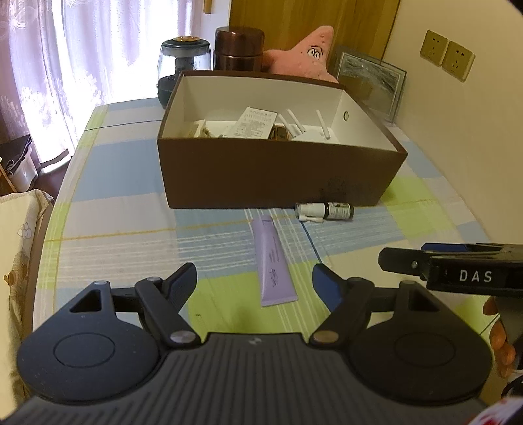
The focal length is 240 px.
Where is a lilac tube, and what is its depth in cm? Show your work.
Pixel: (274, 261)
Opposite edges: (262, 215), (280, 304)
Size in pixels = sqrt((280 - 262)^2 + (304 - 215)^2) = 91 px
Physical size ≈ 11.1 cm
Distance from the camera = focal length * physical size / size in pixels = 240 * 11.1 / 91 = 29.3 cm
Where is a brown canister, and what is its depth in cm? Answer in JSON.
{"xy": [240, 49], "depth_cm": 43.0}
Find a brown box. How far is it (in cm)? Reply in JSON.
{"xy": [274, 176], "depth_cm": 30.8}
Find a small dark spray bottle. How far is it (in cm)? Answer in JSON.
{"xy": [325, 211], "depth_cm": 34.5}
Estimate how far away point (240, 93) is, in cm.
45.2
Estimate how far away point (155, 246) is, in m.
0.290
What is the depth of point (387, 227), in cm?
36.5
